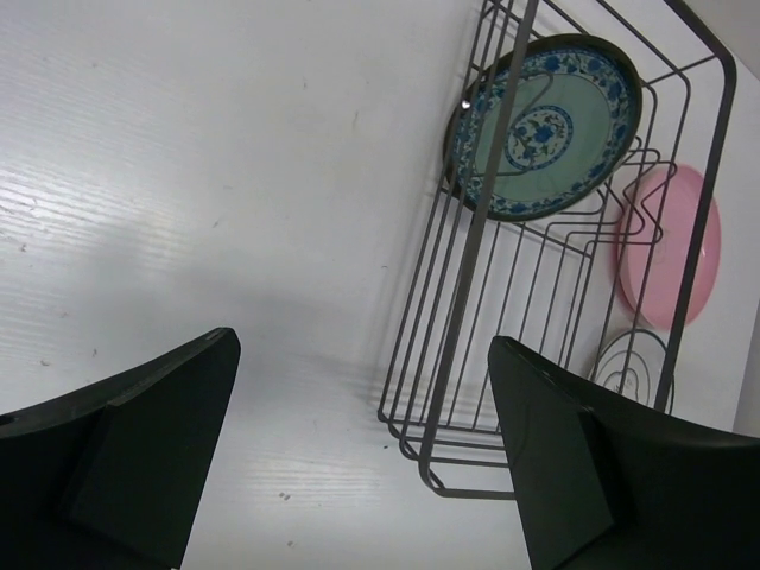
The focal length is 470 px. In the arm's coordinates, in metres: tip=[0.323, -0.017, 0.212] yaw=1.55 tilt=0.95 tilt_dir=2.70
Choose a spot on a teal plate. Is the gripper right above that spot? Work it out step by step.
Teal plate: at (571, 135)
Spot straight below the gripper: (226, 300)
Offset right in the picture: about 0.224 m
Offset up in the picture: about 0.122 m
Picture right, in the arm's axes = (cos(yaw), sin(yaw)) = (cos(1.55), sin(1.55)) = (0.021, 1.000)
Picture up, in the arm's axes = (-sin(yaw), cos(yaw)) = (-1.000, 0.021)
Move = offset right * picture right + offset up * picture up = 0.224 * (0.021, 1.000) + 0.122 * (-1.000, 0.021) = (-0.117, 0.227) m
Goal = tip + move = (0.323, -0.017) + (-0.117, 0.227) = (0.206, 0.210) m
Length of the move = sqrt((-0.117)^2 + 0.227^2) = 0.255 m
Lined up (within 0.02 m)? 0.255 >= 0.02, so no
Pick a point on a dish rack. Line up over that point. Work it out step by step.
Dish rack: at (537, 282)
Spot straight below the gripper: (226, 300)
Offset right in the picture: about 0.306 m
Offset up in the picture: about 0.011 m
Picture right, in the arm's axes = (cos(yaw), sin(yaw)) = (cos(1.55), sin(1.55)) = (0.021, 1.000)
Picture up, in the arm's axes = (-sin(yaw), cos(yaw)) = (-1.000, 0.021)
Move = offset right * picture right + offset up * picture up = 0.306 * (0.021, 1.000) + 0.011 * (-1.000, 0.021) = (-0.005, 0.306) m
Goal = tip + move = (0.323, -0.017) + (-0.005, 0.306) = (0.318, 0.289) m
Length of the move = sqrt((-0.005)^2 + 0.306^2) = 0.306 m
Lined up to begin with (within 0.02 m)? 0.306 >= 0.02, so no
